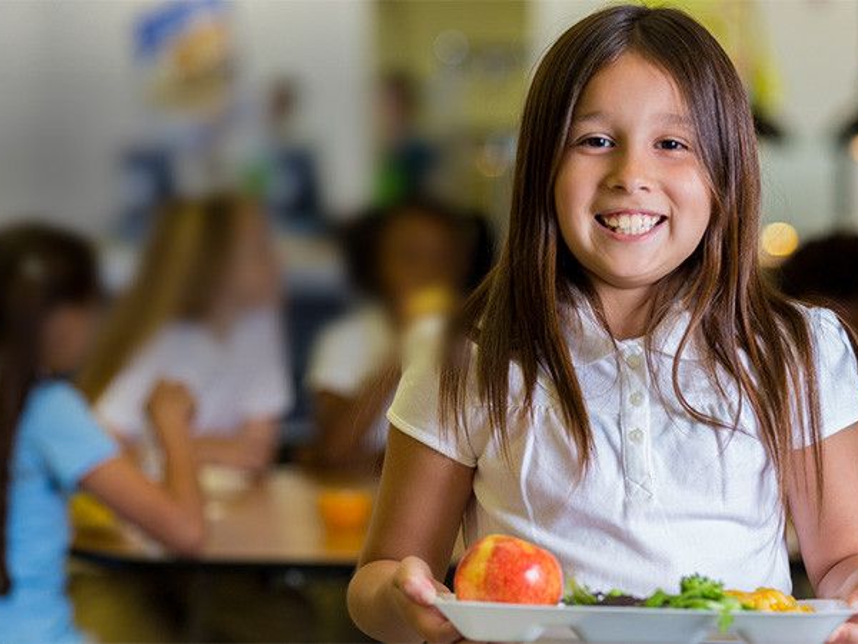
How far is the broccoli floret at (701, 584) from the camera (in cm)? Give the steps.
Edges: (679, 582), (724, 590)
Physical size: about 3.1 cm
Apparent size = sqrt((724 - 679)^2 + (590 - 582)^2) = 46 px
Focal length: about 2490 px
Depth = focal length * physical size / apparent size = 2490 * 3.1 / 46 = 167.8 cm
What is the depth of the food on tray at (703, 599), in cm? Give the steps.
Edges: (563, 597), (812, 610)
Physical size: about 16.9 cm
Apparent size = sqrt((812 - 563)^2 + (610 - 597)^2) = 249 px
Depth = focal length * physical size / apparent size = 2490 * 16.9 / 249 = 169.0 cm
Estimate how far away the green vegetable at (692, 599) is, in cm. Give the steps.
Edges: (644, 599), (729, 626)
Physical size: about 6.0 cm
Apparent size = sqrt((729 - 644)^2 + (626 - 599)^2) = 89 px
Depth = focal length * physical size / apparent size = 2490 * 6.0 / 89 = 167.9 cm
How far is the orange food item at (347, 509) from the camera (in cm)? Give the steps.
Edges: (316, 505), (372, 505)
Physical size: about 8.2 cm
Apparent size = 372 - 316 = 56 px
Depth = focal length * physical size / apparent size = 2490 * 8.2 / 56 = 364.6 cm
